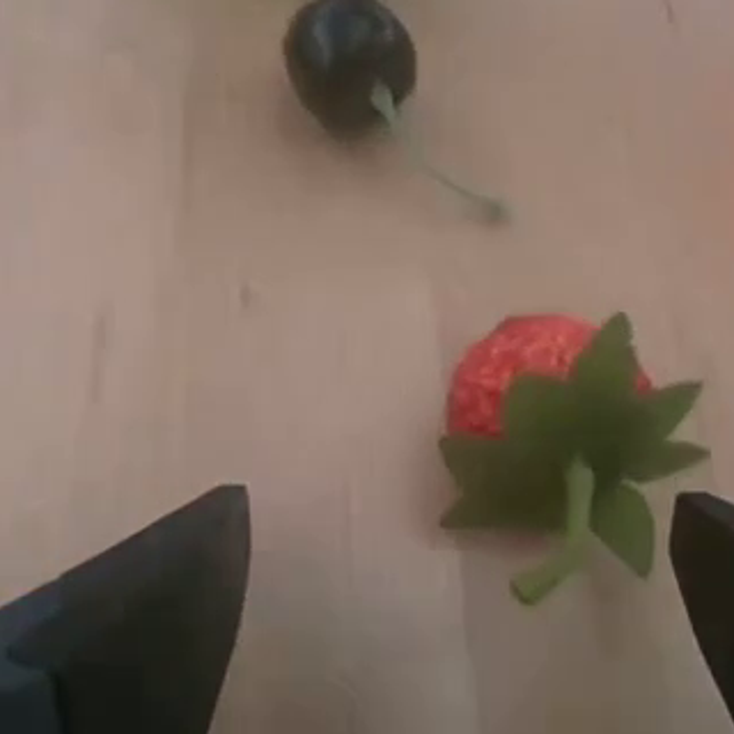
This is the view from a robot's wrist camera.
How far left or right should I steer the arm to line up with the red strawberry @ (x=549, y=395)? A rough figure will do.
1 centimeter right, approximately.
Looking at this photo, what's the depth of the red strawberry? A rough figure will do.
10 centimeters from the camera.
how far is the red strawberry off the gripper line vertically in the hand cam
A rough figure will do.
2 centimeters up.
